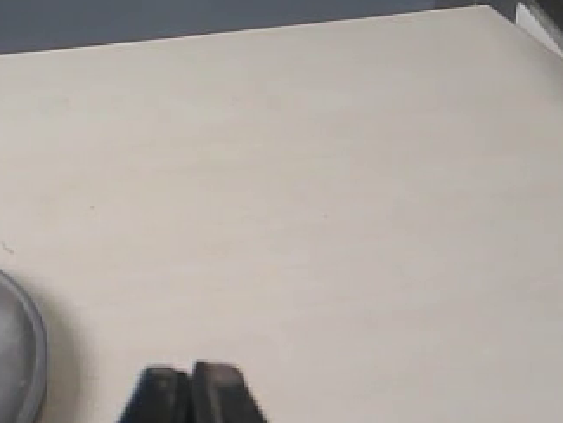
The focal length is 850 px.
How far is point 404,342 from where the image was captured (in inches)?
15.76

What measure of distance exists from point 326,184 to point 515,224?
0.11m

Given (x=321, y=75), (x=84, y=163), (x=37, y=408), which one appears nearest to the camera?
(x=37, y=408)

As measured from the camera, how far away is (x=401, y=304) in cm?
42.3

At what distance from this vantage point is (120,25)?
1000 mm

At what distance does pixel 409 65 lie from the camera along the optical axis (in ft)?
2.12

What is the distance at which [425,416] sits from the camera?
1.197 ft

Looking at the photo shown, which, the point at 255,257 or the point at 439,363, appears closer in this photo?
the point at 439,363

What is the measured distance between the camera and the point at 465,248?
461 mm

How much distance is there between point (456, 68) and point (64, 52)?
298 millimetres

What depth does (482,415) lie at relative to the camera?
1.204 ft

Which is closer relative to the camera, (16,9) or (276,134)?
(276,134)

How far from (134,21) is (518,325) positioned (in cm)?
71.3

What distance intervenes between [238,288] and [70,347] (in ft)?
0.29

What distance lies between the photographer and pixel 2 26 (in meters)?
0.96

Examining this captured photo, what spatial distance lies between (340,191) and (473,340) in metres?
0.13

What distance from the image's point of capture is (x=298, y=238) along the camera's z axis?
46.5cm

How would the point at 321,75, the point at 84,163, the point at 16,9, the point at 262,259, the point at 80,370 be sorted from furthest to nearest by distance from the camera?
the point at 16,9 > the point at 321,75 > the point at 84,163 > the point at 262,259 > the point at 80,370

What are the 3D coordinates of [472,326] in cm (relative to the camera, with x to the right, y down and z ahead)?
(8.8, 5.3, 41.0)

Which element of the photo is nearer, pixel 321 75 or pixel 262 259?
pixel 262 259

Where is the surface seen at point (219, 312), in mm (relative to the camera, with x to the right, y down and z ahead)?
(-30, 49, 413)

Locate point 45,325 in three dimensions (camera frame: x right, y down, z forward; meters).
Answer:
(-0.113, 0.055, 0.402)

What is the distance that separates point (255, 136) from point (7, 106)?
0.18 metres
